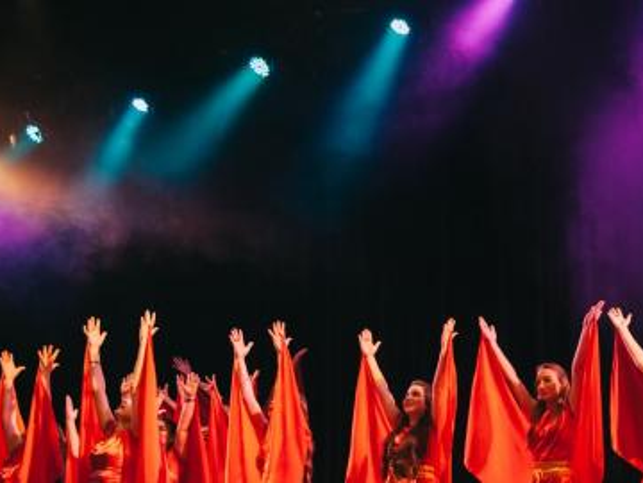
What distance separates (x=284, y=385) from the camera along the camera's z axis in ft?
25.2

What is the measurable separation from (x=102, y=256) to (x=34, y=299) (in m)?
0.68

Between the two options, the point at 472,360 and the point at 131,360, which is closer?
the point at 472,360

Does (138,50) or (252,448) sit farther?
(138,50)

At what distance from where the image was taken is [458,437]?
8.43m

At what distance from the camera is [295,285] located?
31.1 ft

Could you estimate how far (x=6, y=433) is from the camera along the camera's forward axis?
27.5 feet

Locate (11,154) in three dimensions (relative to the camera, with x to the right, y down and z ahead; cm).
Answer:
(-253, -71, 1056)

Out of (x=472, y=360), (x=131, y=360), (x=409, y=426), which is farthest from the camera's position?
(x=131, y=360)

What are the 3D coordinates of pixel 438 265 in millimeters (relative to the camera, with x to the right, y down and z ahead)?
(803, 166, 8737)

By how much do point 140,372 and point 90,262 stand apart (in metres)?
2.93

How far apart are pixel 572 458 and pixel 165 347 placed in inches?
169

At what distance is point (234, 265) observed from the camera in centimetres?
993

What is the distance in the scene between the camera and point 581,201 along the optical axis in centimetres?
811

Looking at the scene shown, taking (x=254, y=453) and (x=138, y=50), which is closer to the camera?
(x=254, y=453)

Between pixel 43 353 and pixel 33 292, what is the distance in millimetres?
2356

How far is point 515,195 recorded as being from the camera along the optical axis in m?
8.42

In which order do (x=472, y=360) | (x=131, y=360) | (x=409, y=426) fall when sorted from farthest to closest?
(x=131, y=360)
(x=472, y=360)
(x=409, y=426)

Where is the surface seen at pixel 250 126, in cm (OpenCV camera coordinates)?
(-54, -89, 992)

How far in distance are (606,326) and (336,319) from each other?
2.16 m

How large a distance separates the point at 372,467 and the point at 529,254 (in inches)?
72.7

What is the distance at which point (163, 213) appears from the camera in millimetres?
10357

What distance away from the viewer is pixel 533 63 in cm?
845
